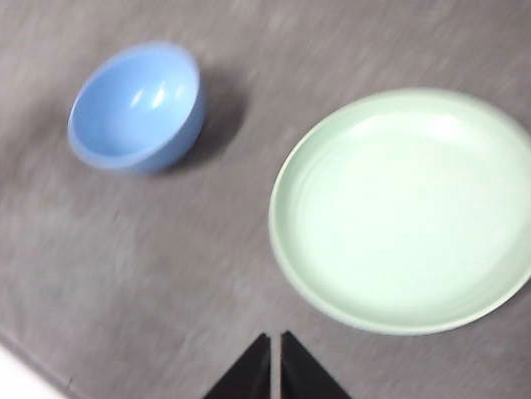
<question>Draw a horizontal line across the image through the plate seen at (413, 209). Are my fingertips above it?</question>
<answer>No.</answer>
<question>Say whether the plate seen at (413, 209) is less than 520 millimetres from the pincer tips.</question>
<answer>Yes.</answer>
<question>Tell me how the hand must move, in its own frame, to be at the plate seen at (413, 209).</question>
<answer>Right by 109 millimetres, down by 34 millimetres, forward by 233 millimetres.</answer>
